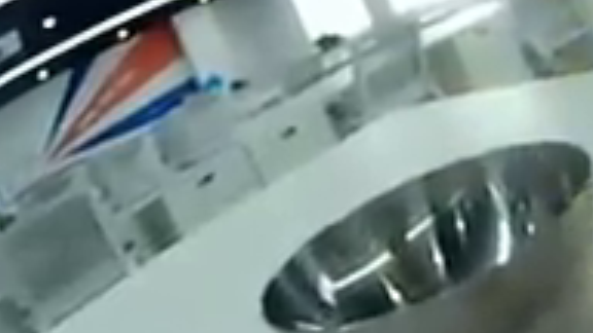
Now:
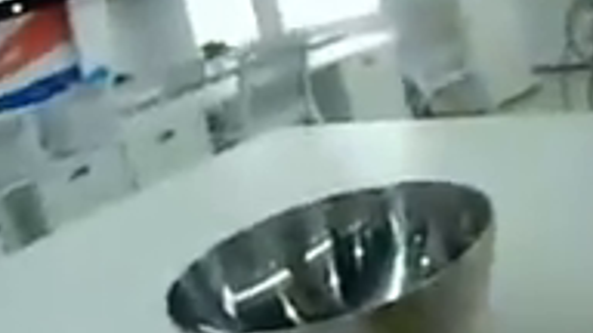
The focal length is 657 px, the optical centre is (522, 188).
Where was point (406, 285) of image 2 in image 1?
[513, 252]
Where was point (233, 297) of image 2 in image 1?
[332, 287]
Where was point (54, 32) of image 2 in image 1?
[165, 50]
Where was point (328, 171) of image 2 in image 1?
[444, 145]
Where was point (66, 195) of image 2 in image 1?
[193, 203]
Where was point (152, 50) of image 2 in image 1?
[267, 52]
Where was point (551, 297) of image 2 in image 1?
out of view
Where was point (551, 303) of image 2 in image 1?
out of view
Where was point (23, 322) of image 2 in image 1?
out of view
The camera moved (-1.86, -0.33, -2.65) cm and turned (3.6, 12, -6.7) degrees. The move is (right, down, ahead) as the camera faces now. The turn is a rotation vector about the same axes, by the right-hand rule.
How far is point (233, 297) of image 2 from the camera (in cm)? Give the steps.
In image 1: (332, 287)
Lens distortion: too large to triangulate
Estimated depth: about 38.1 cm
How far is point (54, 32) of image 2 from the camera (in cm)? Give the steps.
In image 1: (165, 50)
Lens distortion: too large to triangulate
Estimated depth: about 520.6 cm
